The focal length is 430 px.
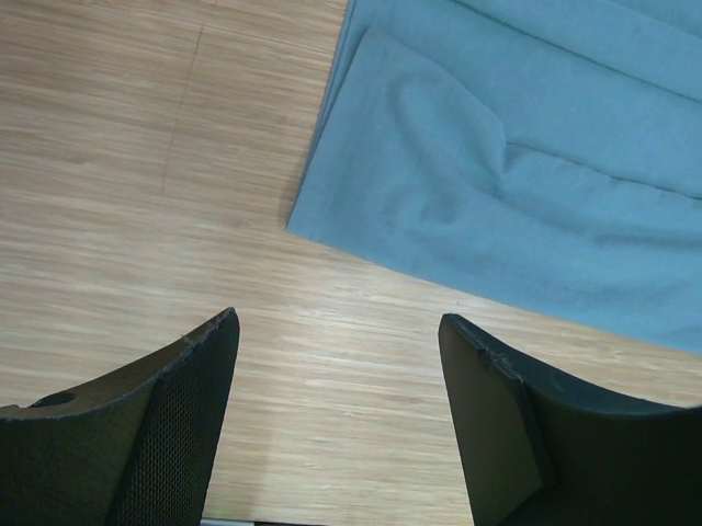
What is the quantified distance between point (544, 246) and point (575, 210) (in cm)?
3.2

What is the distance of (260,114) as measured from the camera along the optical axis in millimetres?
263

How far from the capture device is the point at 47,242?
0.866ft

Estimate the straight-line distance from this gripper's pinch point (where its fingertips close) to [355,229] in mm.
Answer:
140

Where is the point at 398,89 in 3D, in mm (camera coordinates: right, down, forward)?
(29, -110, 268)

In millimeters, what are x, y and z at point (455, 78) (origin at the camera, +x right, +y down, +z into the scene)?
(66, -119, 271)

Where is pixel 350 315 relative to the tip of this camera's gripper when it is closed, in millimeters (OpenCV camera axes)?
(2, 16, 146)

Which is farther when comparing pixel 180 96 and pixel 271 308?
pixel 271 308

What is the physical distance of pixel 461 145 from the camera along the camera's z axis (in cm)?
28.0

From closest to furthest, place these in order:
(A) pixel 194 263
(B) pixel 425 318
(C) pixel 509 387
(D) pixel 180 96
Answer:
1. (C) pixel 509 387
2. (D) pixel 180 96
3. (A) pixel 194 263
4. (B) pixel 425 318

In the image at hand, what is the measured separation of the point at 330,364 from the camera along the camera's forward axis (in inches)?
11.88

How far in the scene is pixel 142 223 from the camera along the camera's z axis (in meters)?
0.268

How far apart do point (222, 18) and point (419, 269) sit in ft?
0.644

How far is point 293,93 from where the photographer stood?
26.3cm

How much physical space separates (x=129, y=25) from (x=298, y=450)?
0.970 ft

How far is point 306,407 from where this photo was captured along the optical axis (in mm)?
306

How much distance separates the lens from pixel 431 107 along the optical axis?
0.272 metres

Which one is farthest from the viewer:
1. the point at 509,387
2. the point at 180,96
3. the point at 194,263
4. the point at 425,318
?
the point at 425,318

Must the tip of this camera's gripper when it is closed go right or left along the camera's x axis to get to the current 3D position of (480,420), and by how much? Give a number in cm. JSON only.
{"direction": "right", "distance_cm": 3.5}

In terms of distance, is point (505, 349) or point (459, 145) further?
point (459, 145)

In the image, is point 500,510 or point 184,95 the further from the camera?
point 184,95

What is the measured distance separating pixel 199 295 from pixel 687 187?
13.70 inches

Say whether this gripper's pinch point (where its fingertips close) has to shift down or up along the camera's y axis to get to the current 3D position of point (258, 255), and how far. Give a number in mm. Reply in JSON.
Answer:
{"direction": "up", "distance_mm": 24}

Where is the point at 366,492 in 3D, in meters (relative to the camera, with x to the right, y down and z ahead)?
(0.011, 0.174, 0.327)

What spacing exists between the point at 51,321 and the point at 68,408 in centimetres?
25.7

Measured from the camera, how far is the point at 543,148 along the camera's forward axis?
287mm
